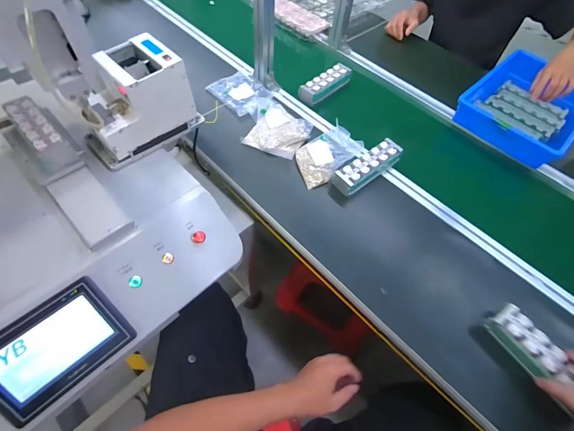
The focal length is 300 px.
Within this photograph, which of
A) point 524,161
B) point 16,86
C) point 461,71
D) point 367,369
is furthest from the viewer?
point 461,71

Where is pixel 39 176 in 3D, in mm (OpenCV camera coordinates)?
(-491, -78, 600)

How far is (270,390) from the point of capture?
20.50 inches

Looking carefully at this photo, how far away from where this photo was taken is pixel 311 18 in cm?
116.6

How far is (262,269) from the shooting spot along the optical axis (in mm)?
1368

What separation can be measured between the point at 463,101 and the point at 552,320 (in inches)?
23.42

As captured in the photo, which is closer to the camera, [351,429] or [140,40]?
[140,40]

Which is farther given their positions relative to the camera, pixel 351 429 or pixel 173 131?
pixel 351 429

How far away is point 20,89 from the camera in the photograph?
0.787m

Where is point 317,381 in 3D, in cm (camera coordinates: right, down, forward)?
(5.4, 29.4, 53.4)

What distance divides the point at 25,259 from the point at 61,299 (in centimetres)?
10.8

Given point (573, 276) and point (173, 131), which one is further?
point (573, 276)

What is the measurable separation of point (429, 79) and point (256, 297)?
117.6 centimetres

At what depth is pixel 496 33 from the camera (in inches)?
50.03

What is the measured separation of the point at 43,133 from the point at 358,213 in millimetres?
735

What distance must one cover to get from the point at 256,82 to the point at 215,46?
28.0 centimetres

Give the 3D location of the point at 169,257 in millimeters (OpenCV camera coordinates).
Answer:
(-234, 84, 603)

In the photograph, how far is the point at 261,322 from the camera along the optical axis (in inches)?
53.95

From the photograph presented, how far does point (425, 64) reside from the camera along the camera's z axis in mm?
1215

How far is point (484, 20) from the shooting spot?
1266 mm

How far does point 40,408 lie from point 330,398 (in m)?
0.492

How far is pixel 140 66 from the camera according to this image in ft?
1.988

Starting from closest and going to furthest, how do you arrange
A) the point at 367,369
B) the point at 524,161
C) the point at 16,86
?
the point at 16,86 → the point at 524,161 → the point at 367,369
